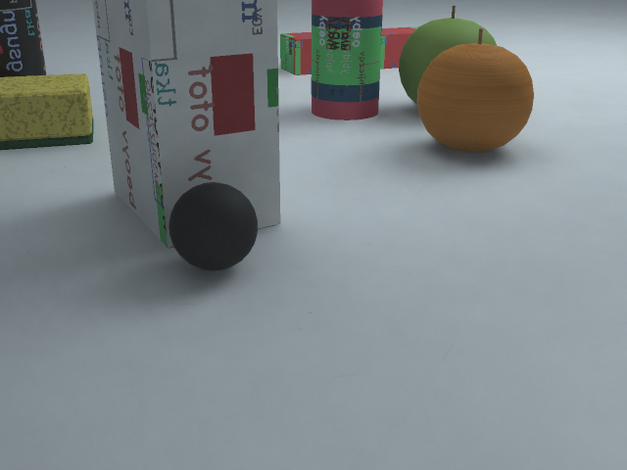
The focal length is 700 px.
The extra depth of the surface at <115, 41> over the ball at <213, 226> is 5.2cm.
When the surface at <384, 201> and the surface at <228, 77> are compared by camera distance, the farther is the surface at <384, 201>.
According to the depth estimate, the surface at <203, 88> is 32.1cm from the camera.
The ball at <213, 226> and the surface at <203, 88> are 6.9cm apart.
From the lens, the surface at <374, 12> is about 55.1cm away.
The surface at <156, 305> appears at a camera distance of 28.9cm.
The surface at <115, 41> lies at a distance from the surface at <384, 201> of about 16.9cm.
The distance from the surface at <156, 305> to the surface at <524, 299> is 15.5cm.
